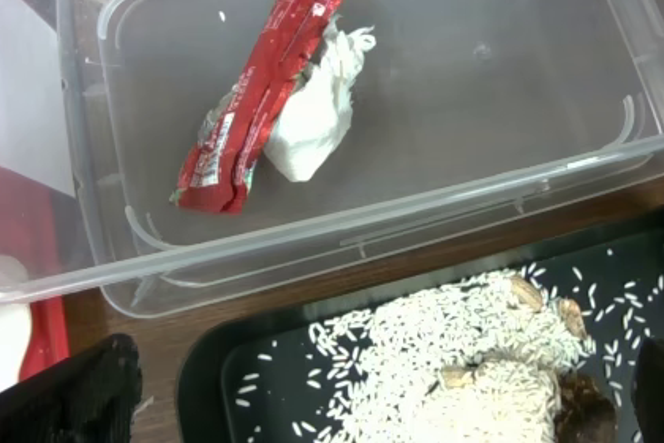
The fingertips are 14.7cm off the tabletop.
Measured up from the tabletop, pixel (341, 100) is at 3.3cm.
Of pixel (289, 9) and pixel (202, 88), pixel (202, 88) is lower.
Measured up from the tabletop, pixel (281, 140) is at 3.7cm.
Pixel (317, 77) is 3.7cm above the tabletop.
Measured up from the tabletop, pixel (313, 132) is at 3.7cm.
